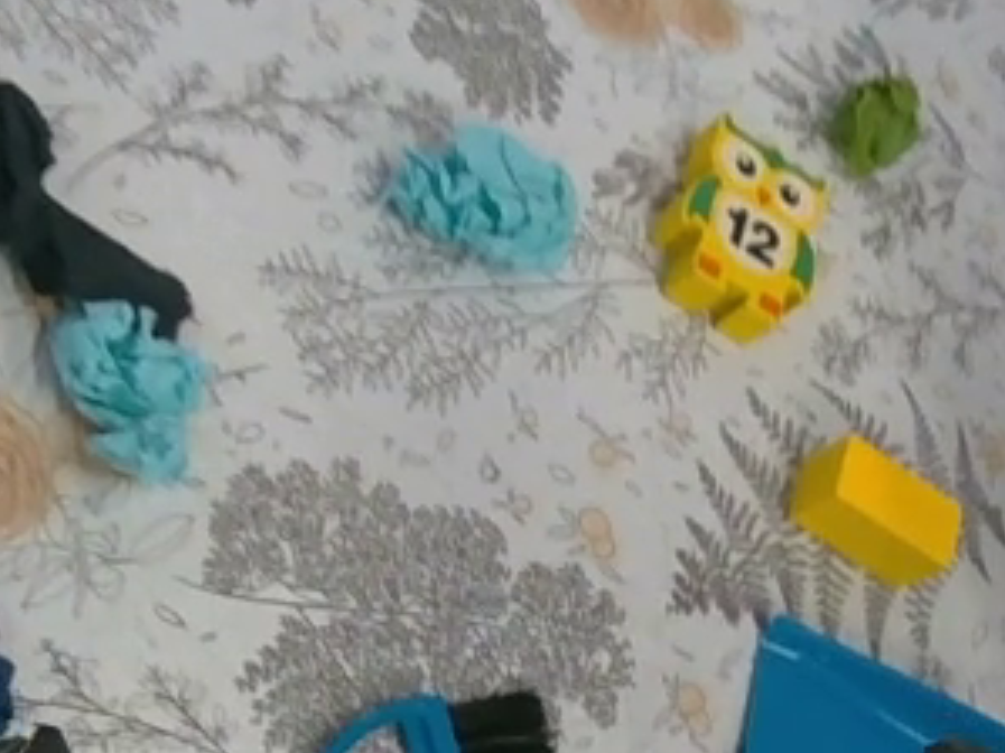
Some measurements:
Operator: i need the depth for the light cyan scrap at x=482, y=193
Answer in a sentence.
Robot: The distance between the camera and the light cyan scrap at x=482, y=193 comes out to 434 millimetres.
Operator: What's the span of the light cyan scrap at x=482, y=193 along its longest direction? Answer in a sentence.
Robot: Lengthwise, the light cyan scrap at x=482, y=193 comes in at around 61 millimetres.
